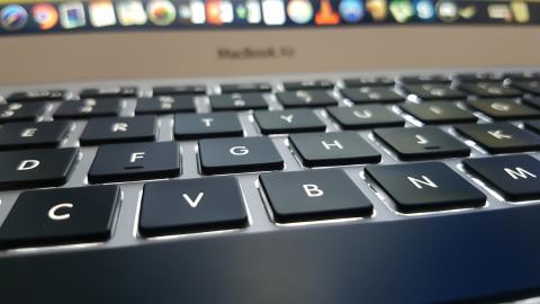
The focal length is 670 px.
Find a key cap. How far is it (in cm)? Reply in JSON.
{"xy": [425, 187], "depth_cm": 10.8}
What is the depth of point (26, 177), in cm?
11.0
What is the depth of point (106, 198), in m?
0.103
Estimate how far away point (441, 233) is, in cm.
9.8
